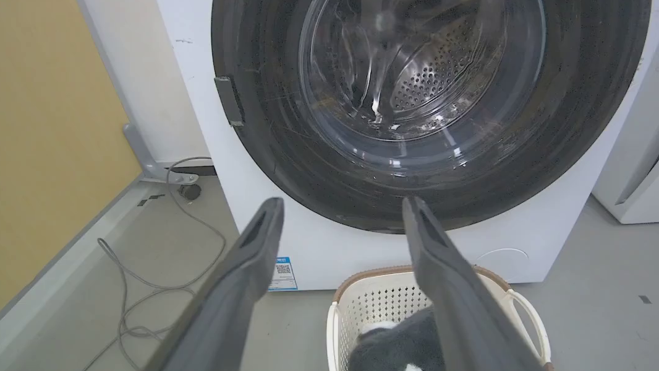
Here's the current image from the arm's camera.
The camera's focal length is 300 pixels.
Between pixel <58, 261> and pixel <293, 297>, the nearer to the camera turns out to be pixel <293, 297>.
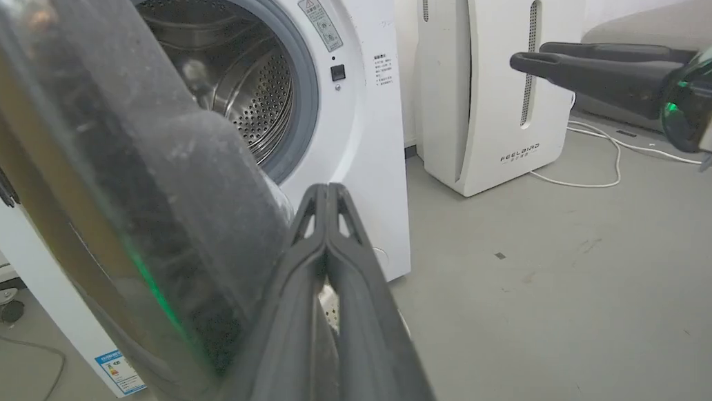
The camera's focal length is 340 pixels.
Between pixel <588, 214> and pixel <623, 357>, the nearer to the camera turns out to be pixel <623, 357>.
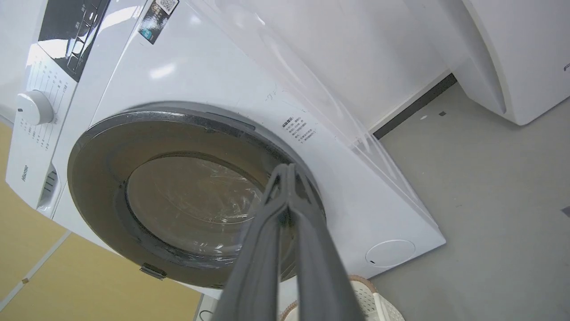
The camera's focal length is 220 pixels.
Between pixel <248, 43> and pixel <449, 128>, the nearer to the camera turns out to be pixel <248, 43>.
